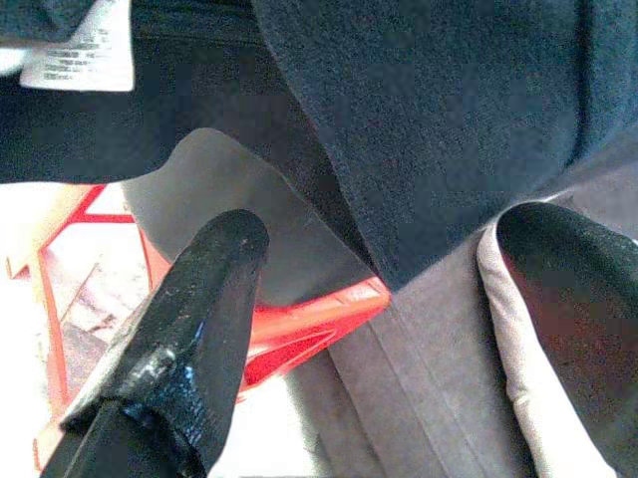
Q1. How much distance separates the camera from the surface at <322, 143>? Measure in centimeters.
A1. 8.4 cm

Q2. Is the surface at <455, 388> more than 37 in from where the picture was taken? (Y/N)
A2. N

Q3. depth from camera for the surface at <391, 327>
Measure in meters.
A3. 0.553 m

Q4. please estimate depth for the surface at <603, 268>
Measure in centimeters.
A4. 7.2 cm

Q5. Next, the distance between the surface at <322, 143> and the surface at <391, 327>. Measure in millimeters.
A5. 500 mm

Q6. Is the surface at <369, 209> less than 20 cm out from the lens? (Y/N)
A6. Y

